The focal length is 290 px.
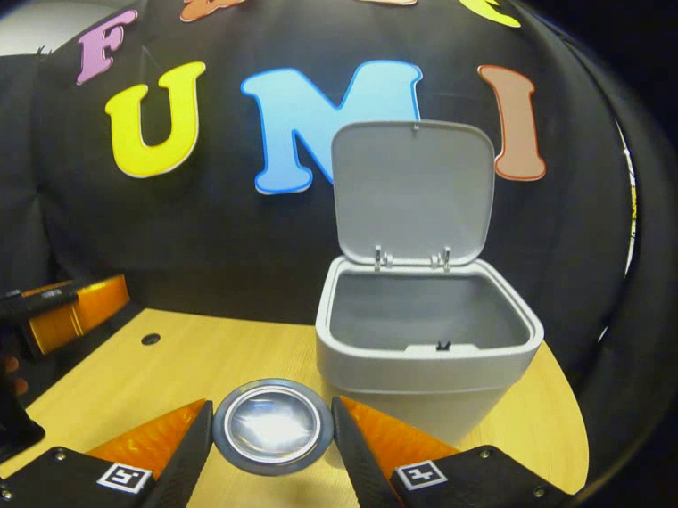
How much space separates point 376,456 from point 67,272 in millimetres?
995

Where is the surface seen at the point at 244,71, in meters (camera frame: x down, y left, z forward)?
(-0.422, 0.153, 0.439)

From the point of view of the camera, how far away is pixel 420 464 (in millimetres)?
66

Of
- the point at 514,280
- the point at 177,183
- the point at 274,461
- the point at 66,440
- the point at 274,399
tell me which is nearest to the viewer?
the point at 274,461

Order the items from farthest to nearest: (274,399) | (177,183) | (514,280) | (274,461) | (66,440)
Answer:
(514,280)
(177,183)
(66,440)
(274,399)
(274,461)

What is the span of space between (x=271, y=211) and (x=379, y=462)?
53.1 centimetres

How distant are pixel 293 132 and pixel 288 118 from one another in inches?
1.26

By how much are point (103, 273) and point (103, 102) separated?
0.582 m

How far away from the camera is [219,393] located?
44.1 cm

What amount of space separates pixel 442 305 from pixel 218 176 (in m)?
0.490

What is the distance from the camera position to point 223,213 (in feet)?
1.836

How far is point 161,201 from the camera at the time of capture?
55.1cm

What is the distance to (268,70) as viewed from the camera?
43.6 cm

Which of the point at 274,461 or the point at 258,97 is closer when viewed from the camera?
the point at 274,461

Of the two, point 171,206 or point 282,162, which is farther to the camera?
point 171,206

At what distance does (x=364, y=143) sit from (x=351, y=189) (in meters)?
0.065

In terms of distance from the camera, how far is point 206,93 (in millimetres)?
455

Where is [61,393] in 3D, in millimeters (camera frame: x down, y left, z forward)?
(351, 605, 330)

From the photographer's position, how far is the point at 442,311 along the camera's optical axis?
0.402 metres

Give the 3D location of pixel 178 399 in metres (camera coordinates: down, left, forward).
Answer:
(0.312, 0.288, 0.408)

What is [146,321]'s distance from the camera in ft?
2.148

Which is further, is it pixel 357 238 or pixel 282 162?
pixel 282 162

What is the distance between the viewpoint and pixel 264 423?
0.335 feet
